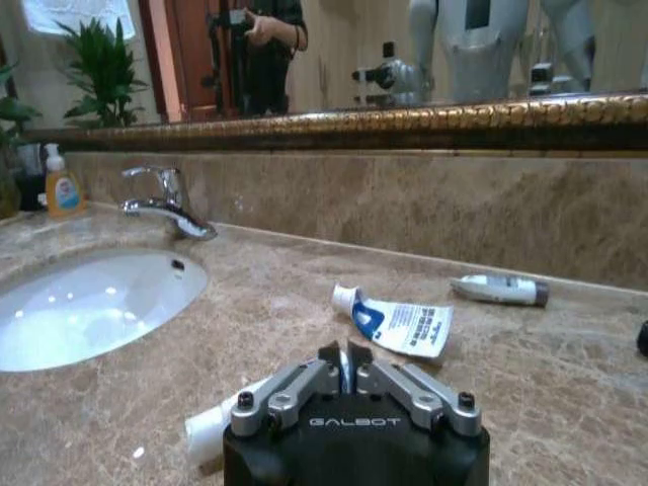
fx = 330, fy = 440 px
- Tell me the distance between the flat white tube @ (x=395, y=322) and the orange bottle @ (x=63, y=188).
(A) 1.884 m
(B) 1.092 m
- (B) 1.092 m
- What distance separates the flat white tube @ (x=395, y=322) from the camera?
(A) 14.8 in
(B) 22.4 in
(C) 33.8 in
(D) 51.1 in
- (A) 14.8 in
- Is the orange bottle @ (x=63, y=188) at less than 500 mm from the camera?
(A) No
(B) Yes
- (A) No
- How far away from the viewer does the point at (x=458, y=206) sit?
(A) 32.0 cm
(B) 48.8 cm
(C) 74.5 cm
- (B) 48.8 cm
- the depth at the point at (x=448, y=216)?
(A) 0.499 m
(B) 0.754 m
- (A) 0.499 m
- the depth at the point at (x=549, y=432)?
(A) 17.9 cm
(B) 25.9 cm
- (B) 25.9 cm
